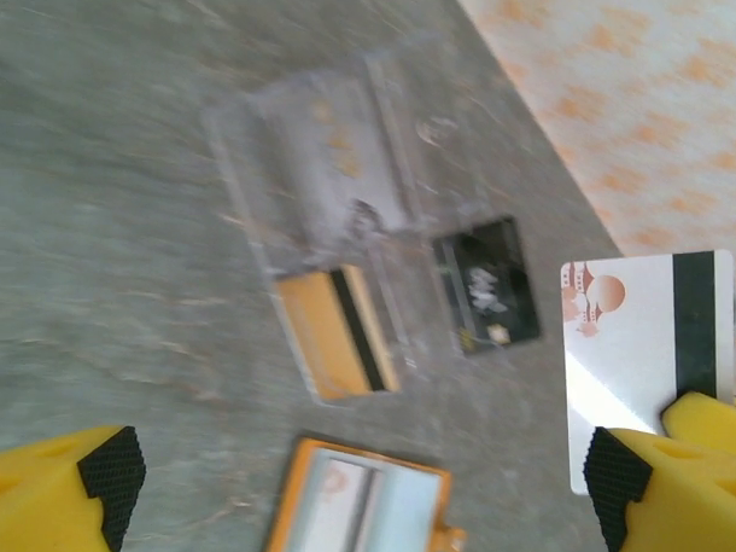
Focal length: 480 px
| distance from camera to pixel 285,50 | 0.309 meters |
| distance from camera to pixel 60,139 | 0.219 meters |
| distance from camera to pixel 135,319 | 0.241 meters |
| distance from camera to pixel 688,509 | 0.068 meters |
